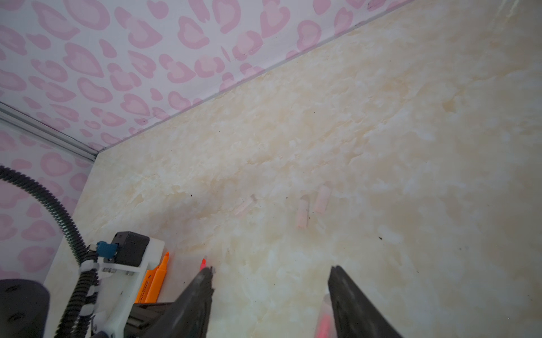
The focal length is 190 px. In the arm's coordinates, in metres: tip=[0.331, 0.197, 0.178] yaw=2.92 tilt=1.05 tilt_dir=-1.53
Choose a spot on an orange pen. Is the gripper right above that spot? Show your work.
Orange pen: pixel (155, 288)
Going straight down, the gripper lands at: (325, 282)
Error right in the picture ≈ -0.270 m
Error up in the picture ≈ -0.004 m
Picture right, in the arm's axes = (cos(yaw), sin(yaw)) = (cos(2.92), sin(2.92)) = (-0.976, 0.220)
Picture up, in the arm's axes = (-sin(yaw), cos(yaw)) = (-0.220, -0.976)
Move = error right * picture right + error up * picture up = -0.270 * (-0.976, 0.220) + (-0.004) * (-0.220, -0.976) = (0.264, -0.055) m
Target = tip + move = (0.331, 0.197) + (0.264, -0.055) = (0.595, 0.142) m
Length of the move = sqrt(0.264^2 + (-0.055)^2) = 0.270 m
Lined up (within 0.02 m)? 0.270 >= 0.02, so no
